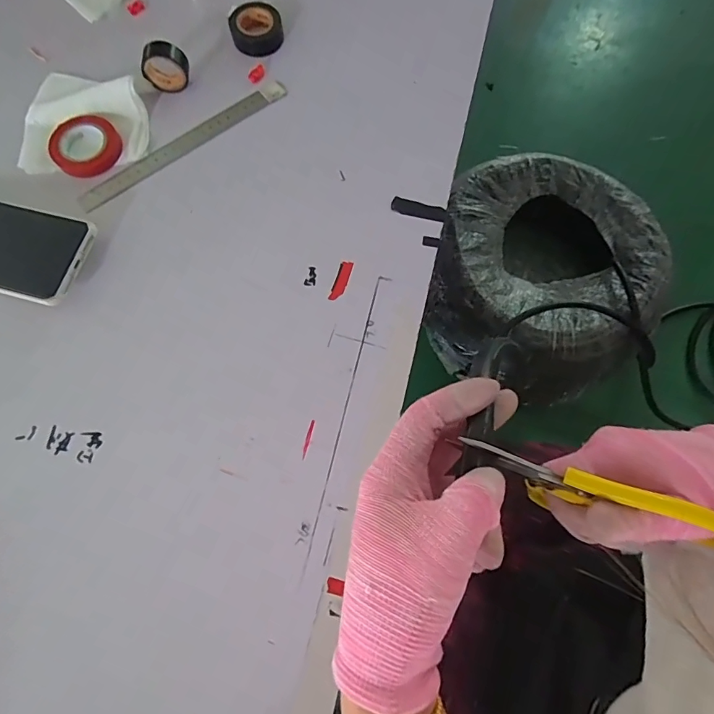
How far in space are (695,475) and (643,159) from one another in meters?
1.62

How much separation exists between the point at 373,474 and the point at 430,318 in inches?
31.65

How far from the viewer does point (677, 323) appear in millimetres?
1105

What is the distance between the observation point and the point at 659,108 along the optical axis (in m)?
1.34

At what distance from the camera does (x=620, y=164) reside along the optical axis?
1482 millimetres

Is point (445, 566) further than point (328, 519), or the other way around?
point (328, 519)

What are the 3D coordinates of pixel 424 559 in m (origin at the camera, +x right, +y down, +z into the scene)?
(0.030, 0.089, 0.199)

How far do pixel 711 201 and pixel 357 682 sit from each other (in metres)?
1.90

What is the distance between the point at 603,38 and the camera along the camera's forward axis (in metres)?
1.39

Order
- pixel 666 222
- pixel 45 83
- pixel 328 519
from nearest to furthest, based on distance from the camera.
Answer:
1. pixel 328 519
2. pixel 45 83
3. pixel 666 222

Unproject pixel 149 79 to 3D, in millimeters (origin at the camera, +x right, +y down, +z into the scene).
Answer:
(-201, -269, 419)

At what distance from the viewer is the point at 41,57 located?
1.459ft

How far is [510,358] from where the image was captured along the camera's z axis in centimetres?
92.5

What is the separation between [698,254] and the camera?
1584mm

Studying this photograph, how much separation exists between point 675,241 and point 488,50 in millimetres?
956

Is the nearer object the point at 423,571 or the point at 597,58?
the point at 423,571

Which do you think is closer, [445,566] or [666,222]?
[445,566]

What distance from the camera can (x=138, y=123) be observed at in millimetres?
420

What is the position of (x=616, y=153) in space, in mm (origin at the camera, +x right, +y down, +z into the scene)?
(870, -682, 1463)

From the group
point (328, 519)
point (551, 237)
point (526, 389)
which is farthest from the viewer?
point (551, 237)

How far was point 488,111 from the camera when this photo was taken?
1367 millimetres

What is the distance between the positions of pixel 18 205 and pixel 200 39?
0.806 ft

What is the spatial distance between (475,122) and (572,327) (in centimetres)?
85.2
